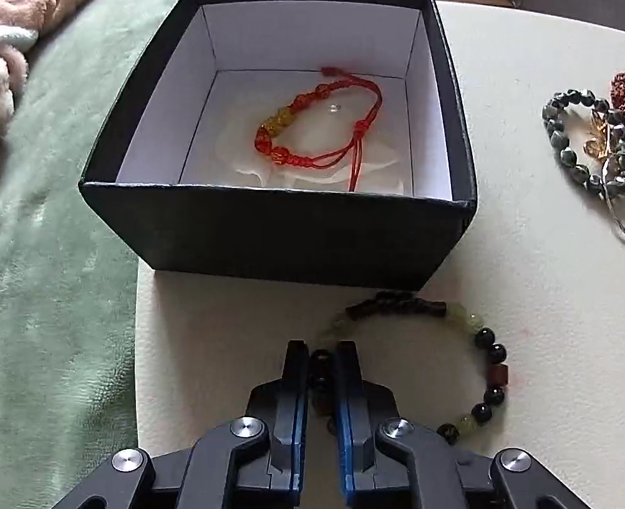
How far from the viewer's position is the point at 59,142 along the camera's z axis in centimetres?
17.6

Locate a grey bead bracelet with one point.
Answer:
(566,145)

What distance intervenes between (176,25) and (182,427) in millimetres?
153

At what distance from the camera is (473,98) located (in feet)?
0.578

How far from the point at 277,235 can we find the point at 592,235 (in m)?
0.145

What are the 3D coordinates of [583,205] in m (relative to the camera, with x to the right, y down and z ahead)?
(0.130, -0.023, 0.151)

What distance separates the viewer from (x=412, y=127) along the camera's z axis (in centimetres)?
15.5

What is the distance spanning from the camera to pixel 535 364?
0.125 meters

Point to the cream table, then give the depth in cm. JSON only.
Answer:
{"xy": [597, 382], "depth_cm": 11.9}

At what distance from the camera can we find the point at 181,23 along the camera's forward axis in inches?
5.18

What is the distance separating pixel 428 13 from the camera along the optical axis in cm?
12.4

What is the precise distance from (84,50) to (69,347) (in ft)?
0.688

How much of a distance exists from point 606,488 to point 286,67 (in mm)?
245

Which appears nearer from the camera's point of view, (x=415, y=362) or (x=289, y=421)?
(x=289, y=421)

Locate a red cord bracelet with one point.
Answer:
[316, 126]

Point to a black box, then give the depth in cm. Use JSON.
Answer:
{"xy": [279, 226], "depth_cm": 10.1}

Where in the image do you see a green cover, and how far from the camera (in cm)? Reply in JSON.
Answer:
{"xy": [4, 320], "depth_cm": 13.6}

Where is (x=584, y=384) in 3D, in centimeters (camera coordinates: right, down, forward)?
(10.8, 5.2, 11.9)

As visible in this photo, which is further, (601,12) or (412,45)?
(601,12)

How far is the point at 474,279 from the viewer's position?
13.9 centimetres

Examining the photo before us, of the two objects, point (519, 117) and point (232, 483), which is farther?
point (519, 117)

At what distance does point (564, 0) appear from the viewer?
26.97 inches
